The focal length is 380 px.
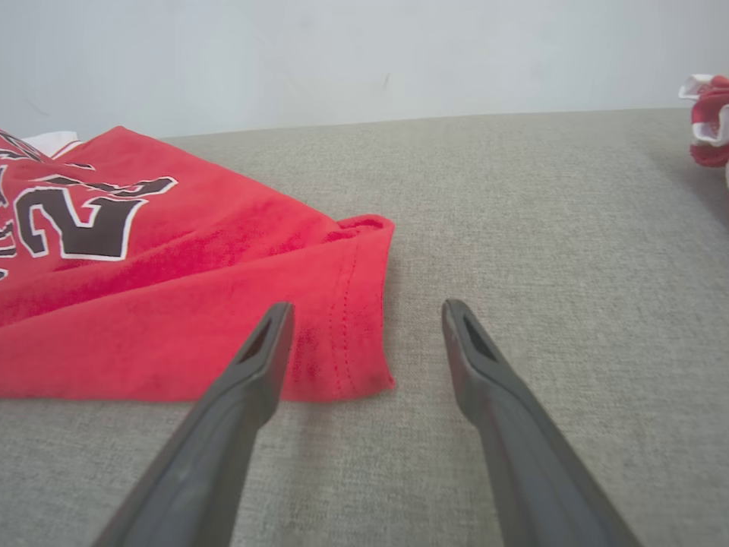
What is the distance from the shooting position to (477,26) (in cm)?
39.0

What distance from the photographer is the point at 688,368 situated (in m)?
0.12

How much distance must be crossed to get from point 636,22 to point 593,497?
470mm

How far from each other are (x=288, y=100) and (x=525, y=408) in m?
0.51

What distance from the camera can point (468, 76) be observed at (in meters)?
0.42

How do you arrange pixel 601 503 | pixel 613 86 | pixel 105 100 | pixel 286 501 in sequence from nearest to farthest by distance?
pixel 601 503
pixel 286 501
pixel 613 86
pixel 105 100

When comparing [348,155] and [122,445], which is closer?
[122,445]

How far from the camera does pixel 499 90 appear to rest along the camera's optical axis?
0.42 meters

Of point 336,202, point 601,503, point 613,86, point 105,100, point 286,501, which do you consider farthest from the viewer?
point 105,100

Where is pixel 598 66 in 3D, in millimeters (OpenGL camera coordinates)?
(249, 220, -380)

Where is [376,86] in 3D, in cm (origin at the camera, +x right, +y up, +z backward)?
(1.5, 23.0, -45.8)

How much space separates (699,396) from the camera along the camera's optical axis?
0.12 m

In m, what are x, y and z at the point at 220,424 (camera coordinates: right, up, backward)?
(-0.027, -0.028, -0.071)

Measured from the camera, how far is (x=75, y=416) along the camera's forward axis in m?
0.15

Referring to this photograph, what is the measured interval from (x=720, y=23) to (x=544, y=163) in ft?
0.99

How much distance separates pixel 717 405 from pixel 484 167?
0.545 ft

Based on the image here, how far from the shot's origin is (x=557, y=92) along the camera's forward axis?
0.41 meters

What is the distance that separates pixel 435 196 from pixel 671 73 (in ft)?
1.18

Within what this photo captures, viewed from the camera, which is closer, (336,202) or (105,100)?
(336,202)

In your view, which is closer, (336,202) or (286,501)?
(286,501)

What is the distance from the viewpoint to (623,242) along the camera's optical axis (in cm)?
16.7

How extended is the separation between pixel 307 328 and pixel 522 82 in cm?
41.8

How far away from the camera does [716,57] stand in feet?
1.13
